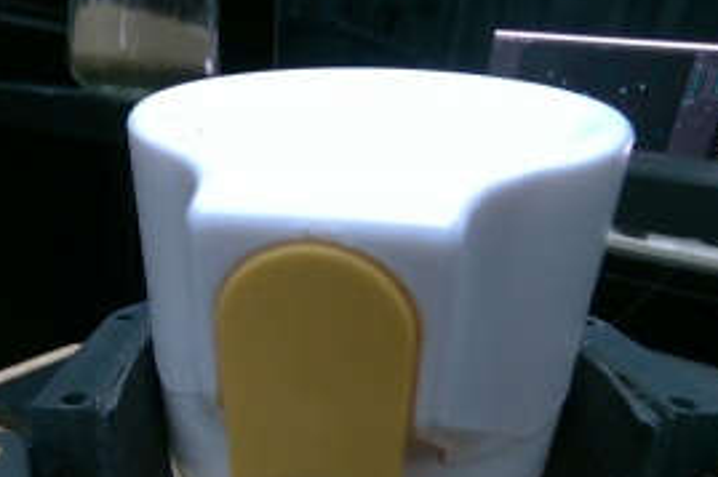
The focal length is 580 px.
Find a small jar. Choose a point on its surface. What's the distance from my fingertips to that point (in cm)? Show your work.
Where the fingertips would meet: at (344, 332), depth ≈ 11.2 cm
Small jar: at (142, 19), depth ≈ 21.9 cm
Forward = object depth - fingertip depth = 21.9 - 11.2 = 10.7 cm
Right of the fingertips ≈ -6.8 cm
Down from the fingertips ≈ -11.2 cm
Straight-line distance = √(forward² + right² + down²) = √(10.7² + (-6.8)² + (-11.2)²) = 16.9 cm
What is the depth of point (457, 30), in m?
1.898
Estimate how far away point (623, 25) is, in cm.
160.7
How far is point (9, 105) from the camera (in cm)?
23.9
